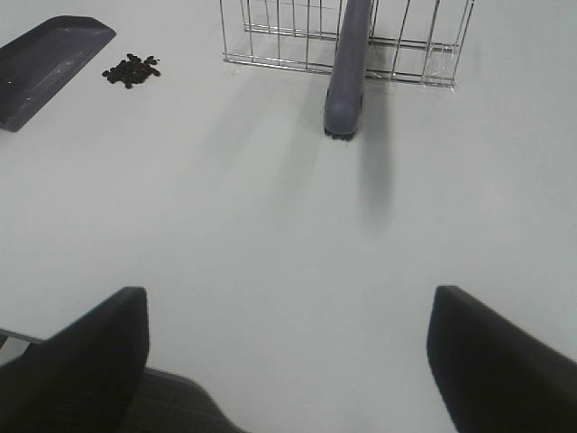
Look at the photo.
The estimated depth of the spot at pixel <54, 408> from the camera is 74 millimetres.
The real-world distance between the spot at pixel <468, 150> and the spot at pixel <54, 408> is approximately 476 millimetres.
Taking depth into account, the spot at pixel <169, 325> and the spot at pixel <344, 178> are 219 millimetres apart.
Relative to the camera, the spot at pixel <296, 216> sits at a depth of 428 millimetres.
